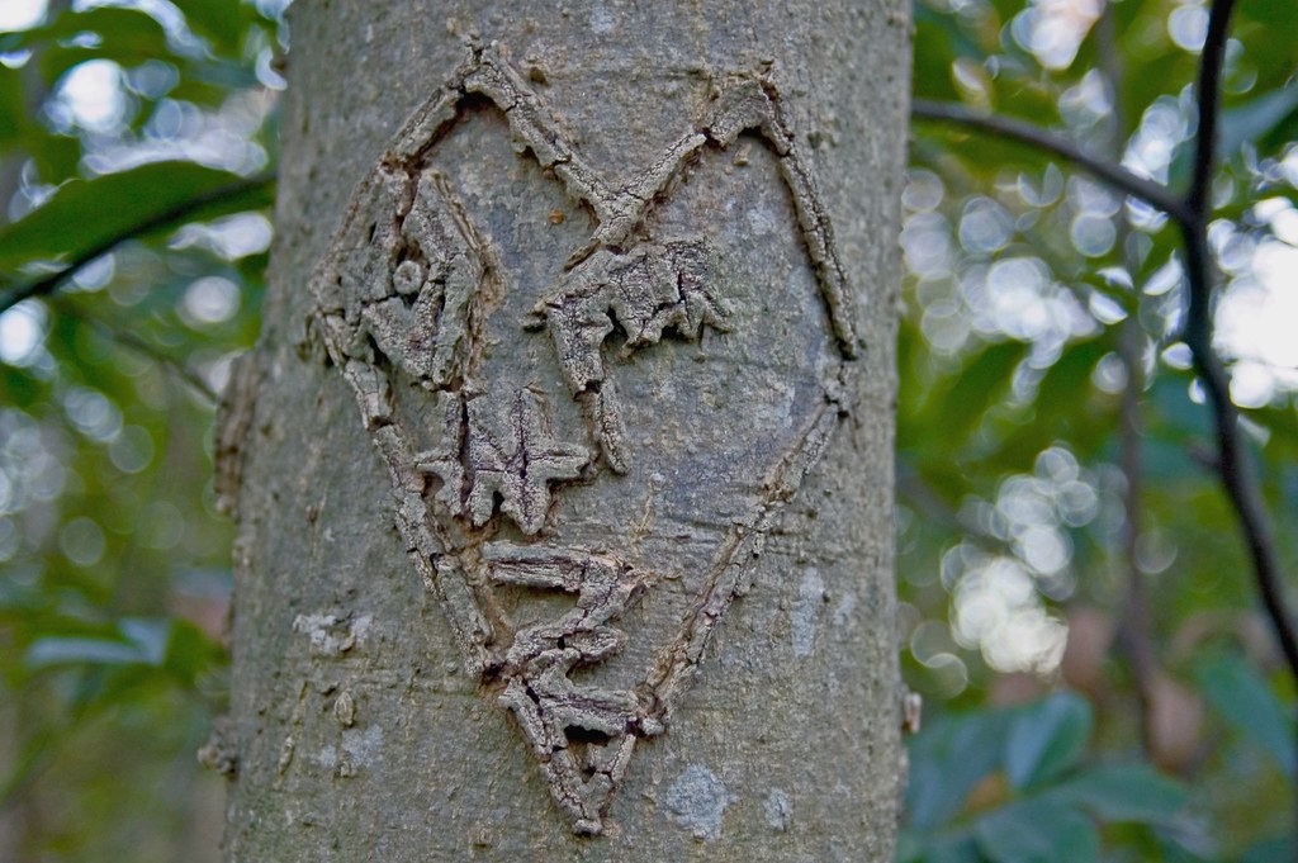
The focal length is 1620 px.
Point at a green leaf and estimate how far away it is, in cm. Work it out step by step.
Pixel: (1124, 793)
Endpoints: (1050, 790), (1187, 799)
Span in pixels = √((1187 - 1050)² + (799 - 790)²) = 137 px
Actual span ≈ 6.2 cm
Distance from the camera = focal length · actual span / span in pixels = 1620 · 6.2 / 137 = 73.3 cm
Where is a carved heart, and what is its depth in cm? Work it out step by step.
Pixel: (579, 441)
Endpoints: (501, 52), (598, 830)
Span in pixels = √((598 - 501)² + (830 - 52)²) = 784 px
Actual span ≈ 22.2 cm
Distance from the camera = focal length · actual span / span in pixels = 1620 · 22.2 / 784 = 45.9 cm
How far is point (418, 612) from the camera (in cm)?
45.6
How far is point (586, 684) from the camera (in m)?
0.444
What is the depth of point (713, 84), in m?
0.469
